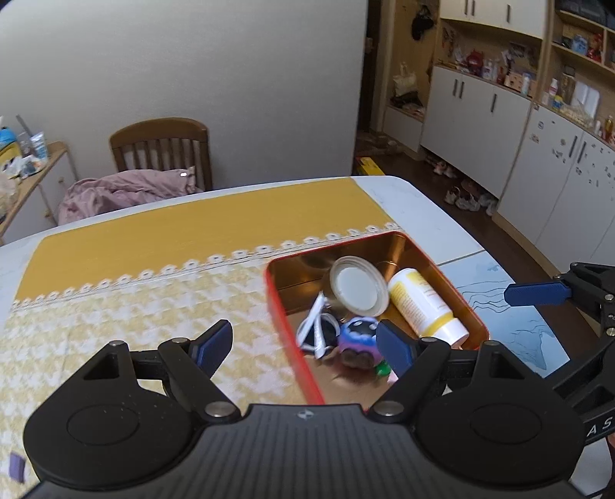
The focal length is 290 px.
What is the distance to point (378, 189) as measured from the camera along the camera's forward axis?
0.555m

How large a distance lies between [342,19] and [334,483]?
132.1 cm

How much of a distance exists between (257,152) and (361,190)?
0.774 metres

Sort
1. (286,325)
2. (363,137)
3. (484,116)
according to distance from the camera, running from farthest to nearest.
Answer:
1. (363,137)
2. (484,116)
3. (286,325)

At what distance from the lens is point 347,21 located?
887 mm

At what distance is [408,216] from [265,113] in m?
0.848

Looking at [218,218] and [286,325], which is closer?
[286,325]

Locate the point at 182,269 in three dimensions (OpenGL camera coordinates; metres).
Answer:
(-0.169, -0.018, -0.373)

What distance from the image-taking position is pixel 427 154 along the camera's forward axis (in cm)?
243.4

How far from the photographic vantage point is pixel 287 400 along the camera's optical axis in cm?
25.2

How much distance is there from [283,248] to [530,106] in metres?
1.935

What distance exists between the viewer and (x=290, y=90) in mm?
1038

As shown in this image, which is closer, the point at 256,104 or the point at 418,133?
the point at 256,104

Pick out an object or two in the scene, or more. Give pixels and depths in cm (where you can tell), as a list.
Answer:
- tin (288,319)
- cloth (154,292): 34.1 cm

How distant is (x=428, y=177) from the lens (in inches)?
88.56

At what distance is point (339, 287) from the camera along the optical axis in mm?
302

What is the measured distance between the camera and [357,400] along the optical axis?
252 millimetres

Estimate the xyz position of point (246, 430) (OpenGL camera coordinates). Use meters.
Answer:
(-0.012, -0.037, -0.052)
